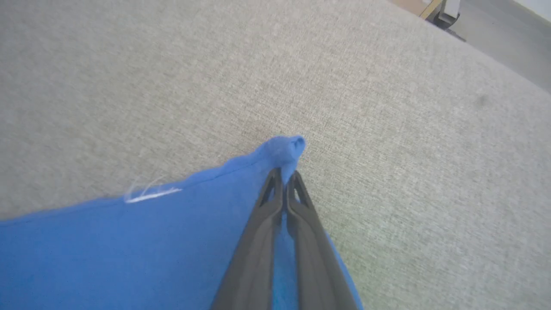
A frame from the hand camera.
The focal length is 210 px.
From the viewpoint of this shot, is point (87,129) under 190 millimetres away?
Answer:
Yes
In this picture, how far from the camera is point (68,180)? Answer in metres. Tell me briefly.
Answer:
Point (68,180) appears at a camera distance of 0.107 metres.
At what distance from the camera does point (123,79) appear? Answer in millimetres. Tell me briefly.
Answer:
From where the picture was taken, point (123,79) is about 124 millimetres away.
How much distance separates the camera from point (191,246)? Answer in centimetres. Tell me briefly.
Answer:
Point (191,246) sits 9.8 centimetres from the camera.
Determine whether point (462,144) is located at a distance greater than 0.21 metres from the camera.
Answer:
No
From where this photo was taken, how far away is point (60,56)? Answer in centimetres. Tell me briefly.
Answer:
The estimated depth of point (60,56) from the camera is 12.3 centimetres.
